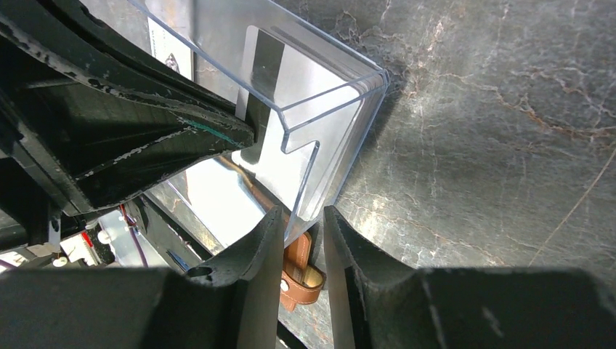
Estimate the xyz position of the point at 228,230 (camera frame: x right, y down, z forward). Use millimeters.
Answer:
(-70, 49, 282)

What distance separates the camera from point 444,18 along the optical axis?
0.106 meters

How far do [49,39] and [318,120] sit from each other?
3.53 inches

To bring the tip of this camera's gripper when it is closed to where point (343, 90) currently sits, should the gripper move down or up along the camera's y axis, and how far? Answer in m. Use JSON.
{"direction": "up", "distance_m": 0.052}

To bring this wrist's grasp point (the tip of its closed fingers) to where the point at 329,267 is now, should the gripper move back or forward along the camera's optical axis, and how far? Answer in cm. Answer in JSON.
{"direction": "back", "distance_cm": 3.7}

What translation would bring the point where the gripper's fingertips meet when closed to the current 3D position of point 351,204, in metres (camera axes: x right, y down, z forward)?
(0.026, -0.001, 0.025)

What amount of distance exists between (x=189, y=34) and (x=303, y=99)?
0.112 meters

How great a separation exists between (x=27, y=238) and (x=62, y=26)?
73mm

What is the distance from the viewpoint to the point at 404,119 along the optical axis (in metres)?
0.132

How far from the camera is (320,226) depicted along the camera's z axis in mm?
202

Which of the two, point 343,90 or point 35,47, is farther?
point 343,90

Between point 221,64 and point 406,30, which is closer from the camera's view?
point 406,30

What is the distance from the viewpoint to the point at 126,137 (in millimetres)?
129

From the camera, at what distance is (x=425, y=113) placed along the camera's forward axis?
125mm

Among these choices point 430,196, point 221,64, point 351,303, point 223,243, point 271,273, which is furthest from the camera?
point 223,243

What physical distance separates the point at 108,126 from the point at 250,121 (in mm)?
64

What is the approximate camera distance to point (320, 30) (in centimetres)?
14.0

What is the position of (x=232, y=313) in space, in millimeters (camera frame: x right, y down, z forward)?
(-12, 23, 51)

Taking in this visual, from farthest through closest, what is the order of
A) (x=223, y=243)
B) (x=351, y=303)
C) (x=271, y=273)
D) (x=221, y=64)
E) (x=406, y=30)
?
(x=223, y=243) > (x=221, y=64) > (x=406, y=30) > (x=271, y=273) > (x=351, y=303)

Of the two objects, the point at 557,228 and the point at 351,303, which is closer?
the point at 351,303

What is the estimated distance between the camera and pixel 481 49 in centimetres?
10.2

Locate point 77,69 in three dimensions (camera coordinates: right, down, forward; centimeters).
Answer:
(-6.7, -3.1, 9.1)

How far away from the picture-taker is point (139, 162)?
14.2 cm

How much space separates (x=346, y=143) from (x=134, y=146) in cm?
9.1

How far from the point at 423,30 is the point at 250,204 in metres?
0.158

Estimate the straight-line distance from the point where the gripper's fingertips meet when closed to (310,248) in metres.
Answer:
0.062

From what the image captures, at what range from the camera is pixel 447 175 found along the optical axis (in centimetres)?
12.9
